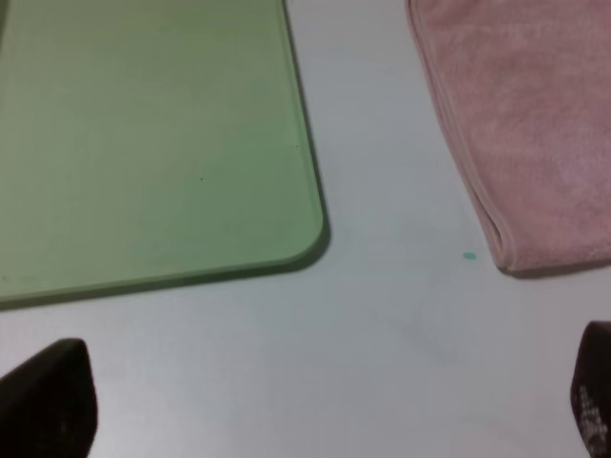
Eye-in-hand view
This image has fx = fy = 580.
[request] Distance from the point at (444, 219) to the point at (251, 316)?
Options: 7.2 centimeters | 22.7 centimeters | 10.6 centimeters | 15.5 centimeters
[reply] 15.5 centimeters
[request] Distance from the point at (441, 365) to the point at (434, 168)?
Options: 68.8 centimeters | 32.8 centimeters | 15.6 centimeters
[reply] 15.6 centimeters
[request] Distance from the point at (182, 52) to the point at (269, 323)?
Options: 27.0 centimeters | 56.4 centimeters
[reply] 27.0 centimeters
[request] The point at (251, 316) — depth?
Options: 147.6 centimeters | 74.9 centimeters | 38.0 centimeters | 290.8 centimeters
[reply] 38.0 centimeters
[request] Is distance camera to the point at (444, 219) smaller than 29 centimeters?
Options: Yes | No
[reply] No
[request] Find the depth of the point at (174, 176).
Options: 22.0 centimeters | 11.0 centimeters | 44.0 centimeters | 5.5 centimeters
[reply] 44.0 centimeters
